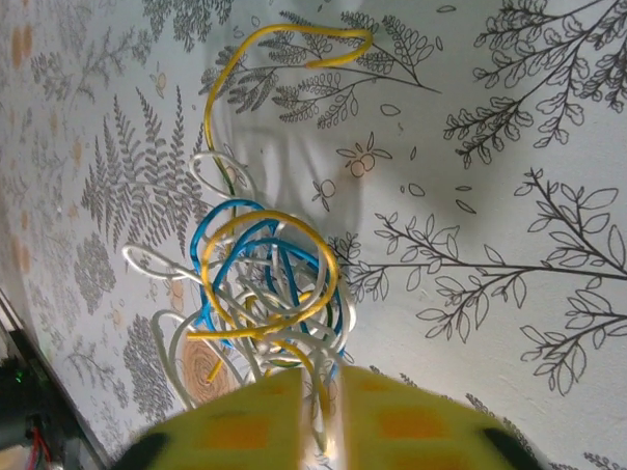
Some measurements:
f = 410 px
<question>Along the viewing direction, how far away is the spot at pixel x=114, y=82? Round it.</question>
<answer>Looks like 23cm.</answer>
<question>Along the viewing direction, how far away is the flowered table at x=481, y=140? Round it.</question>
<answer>Looks like 9cm.</answer>
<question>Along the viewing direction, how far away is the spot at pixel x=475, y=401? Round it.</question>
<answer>Looks like 10cm.</answer>
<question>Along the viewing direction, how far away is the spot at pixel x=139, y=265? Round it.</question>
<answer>Looks like 22cm.</answer>
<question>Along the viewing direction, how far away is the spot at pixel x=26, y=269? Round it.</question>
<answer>Looks like 40cm.</answer>
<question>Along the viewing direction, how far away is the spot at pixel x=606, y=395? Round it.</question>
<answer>Looks like 8cm.</answer>
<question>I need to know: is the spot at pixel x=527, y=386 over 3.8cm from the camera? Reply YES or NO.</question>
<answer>YES</answer>
